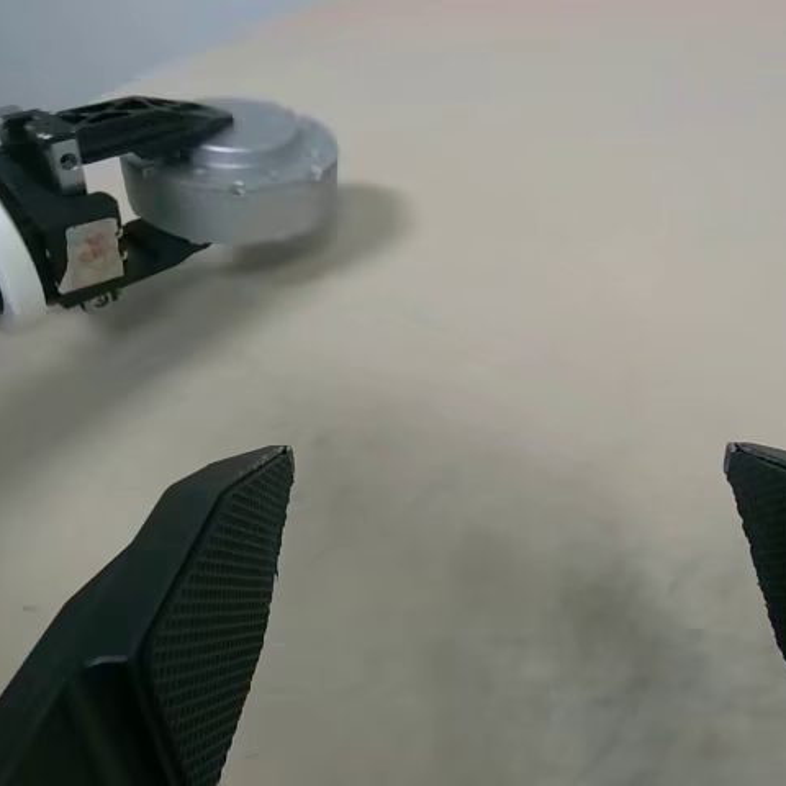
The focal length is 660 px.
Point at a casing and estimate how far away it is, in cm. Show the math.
Location: (228, 162)
Opposite edges: (121, 171), (336, 171)
Size in pixels = 336 - 121 = 215 px
Actual size: about 8.2 cm
Distance from the camera = focal length * actual size / size in pixels = 660 * 8.2 / 215 = 25.2 cm
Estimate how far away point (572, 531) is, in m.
0.176
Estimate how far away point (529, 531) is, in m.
0.178
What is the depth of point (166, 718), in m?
0.060
